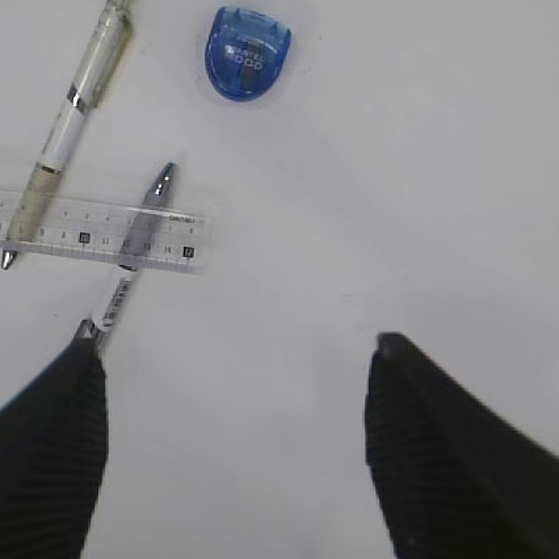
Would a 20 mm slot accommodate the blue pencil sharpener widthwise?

Nope

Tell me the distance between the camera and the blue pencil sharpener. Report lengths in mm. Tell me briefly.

Its depth is about 290 mm.

